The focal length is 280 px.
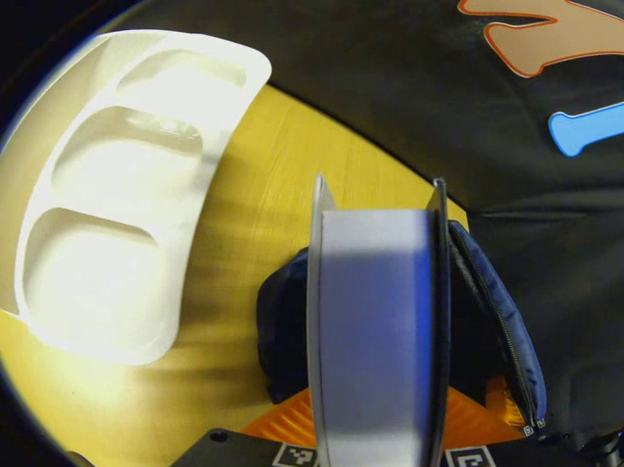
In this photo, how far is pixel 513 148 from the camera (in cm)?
33.9

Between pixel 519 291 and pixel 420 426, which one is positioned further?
pixel 519 291

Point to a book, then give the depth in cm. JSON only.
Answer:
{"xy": [371, 355], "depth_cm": 6.8}

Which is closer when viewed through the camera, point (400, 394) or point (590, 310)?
point (400, 394)

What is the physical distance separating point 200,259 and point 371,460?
23.9cm

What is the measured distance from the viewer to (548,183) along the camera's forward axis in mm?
341

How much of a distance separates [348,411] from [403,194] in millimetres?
474

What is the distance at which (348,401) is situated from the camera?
0.213ft

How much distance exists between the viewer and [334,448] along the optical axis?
61 mm

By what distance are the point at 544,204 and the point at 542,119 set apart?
0.629ft

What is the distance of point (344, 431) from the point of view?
0.062 metres

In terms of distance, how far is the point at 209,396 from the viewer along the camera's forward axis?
0.208 metres

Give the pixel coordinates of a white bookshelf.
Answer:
(111,209)

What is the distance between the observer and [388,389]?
2.50 inches

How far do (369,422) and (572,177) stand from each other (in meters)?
0.519

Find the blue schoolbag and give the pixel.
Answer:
(517,346)

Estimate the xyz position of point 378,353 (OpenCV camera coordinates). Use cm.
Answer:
(1.7, 3.8, 6.7)

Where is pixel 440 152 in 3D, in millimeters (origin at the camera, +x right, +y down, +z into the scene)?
(208, -165, 414)

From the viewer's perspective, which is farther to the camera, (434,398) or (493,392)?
(493,392)

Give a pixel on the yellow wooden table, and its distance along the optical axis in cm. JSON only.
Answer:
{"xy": [264, 176], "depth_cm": 32.8}

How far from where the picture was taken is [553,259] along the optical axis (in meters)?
0.429
